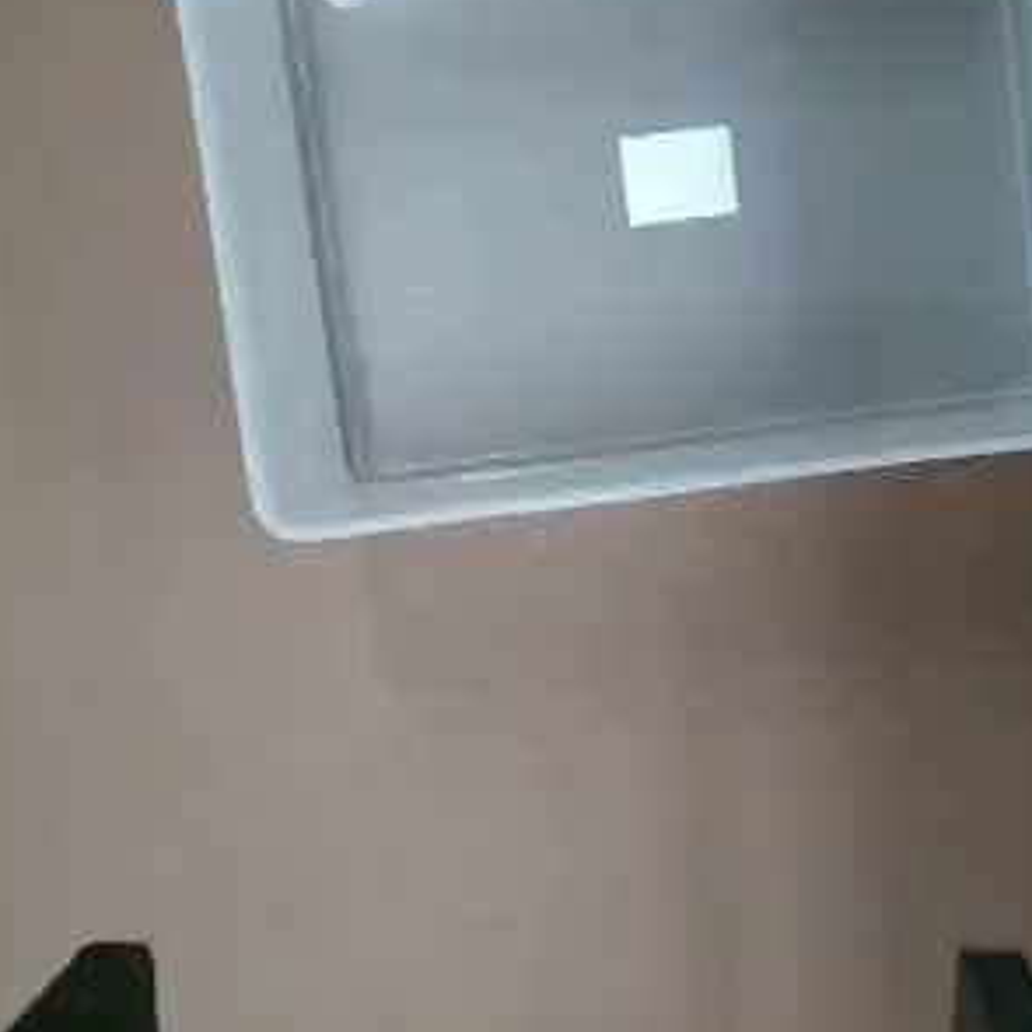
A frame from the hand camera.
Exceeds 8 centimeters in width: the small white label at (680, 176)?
no
